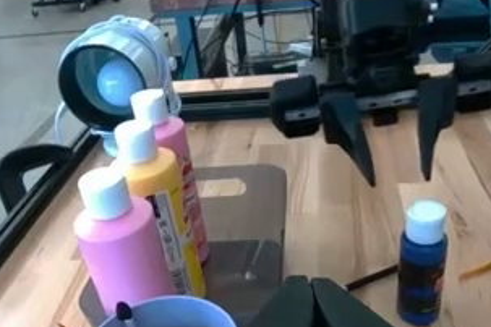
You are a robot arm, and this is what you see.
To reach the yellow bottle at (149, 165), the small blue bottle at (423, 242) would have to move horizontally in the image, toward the left.
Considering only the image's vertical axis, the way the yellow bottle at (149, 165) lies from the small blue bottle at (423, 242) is up.
